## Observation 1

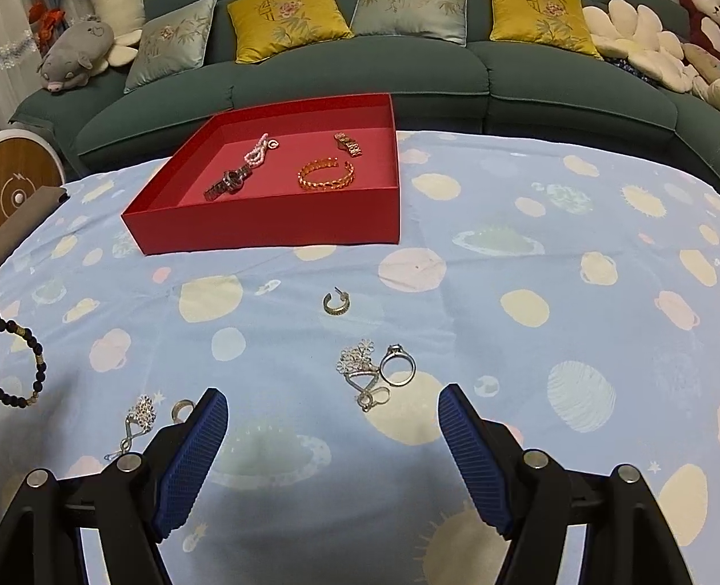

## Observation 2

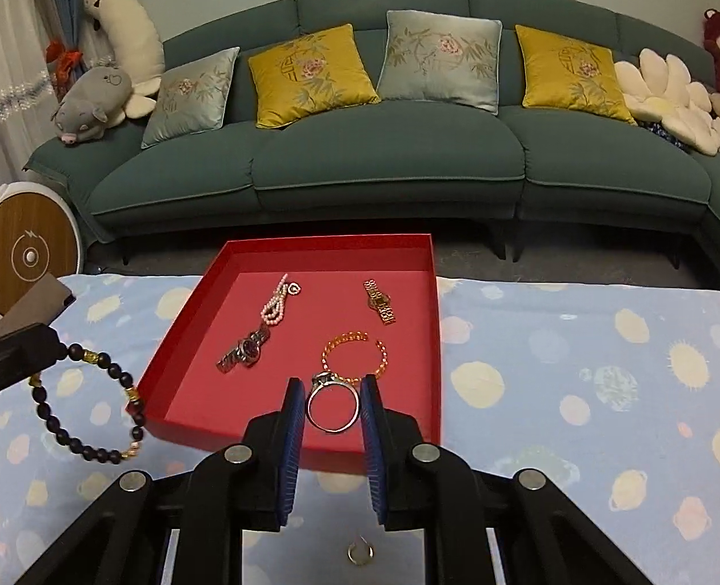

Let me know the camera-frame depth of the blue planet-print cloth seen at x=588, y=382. 25.8 cm
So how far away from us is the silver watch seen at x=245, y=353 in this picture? 30.9 cm
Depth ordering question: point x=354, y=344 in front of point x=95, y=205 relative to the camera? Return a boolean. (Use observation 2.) true
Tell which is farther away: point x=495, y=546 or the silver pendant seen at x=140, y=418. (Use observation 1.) the silver pendant seen at x=140, y=418
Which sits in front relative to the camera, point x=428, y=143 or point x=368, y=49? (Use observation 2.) point x=428, y=143
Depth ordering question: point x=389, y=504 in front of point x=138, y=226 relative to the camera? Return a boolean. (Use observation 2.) true
